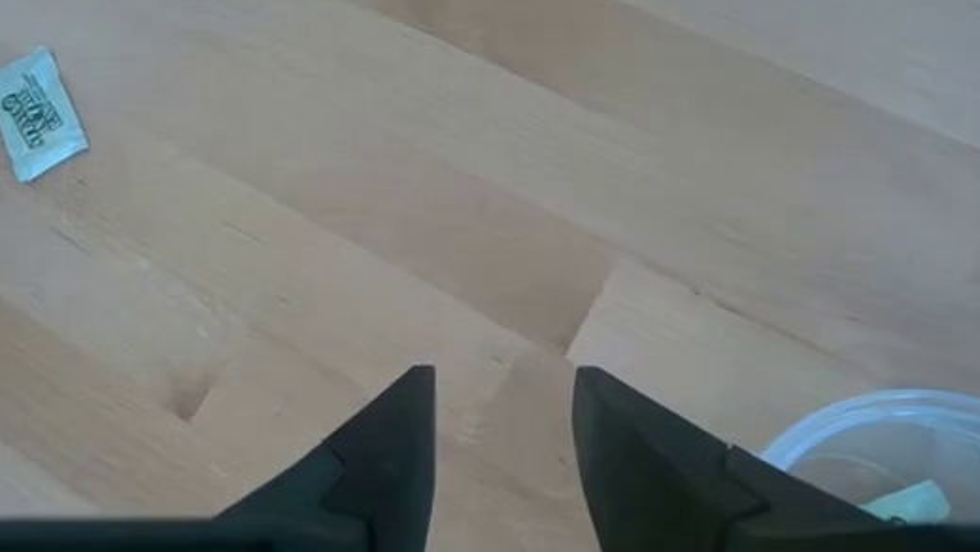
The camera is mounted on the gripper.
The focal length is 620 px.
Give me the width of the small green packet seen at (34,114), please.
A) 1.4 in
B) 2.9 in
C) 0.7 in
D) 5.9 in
A
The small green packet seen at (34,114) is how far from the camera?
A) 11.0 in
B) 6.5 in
A
